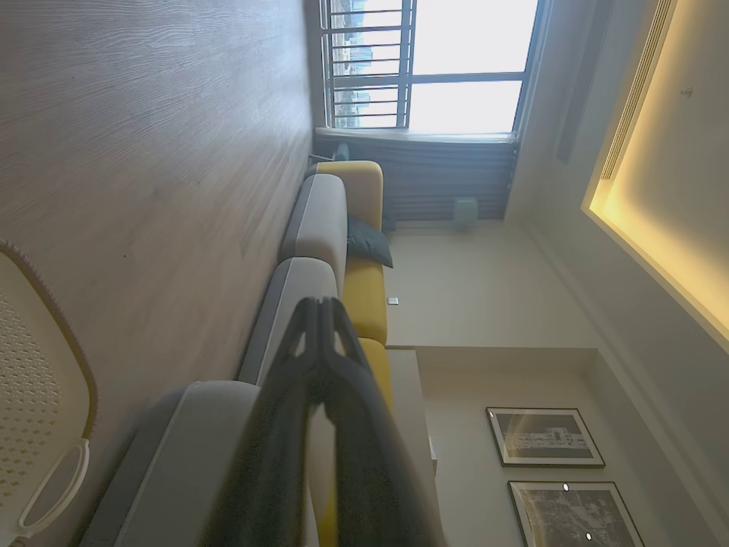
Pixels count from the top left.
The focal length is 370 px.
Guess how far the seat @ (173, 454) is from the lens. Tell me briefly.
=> The seat @ (173, 454) sits about 2 ft away.
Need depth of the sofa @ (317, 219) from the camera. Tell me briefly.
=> The depth is 7 ft.
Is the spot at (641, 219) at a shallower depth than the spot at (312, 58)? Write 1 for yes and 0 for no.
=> 1
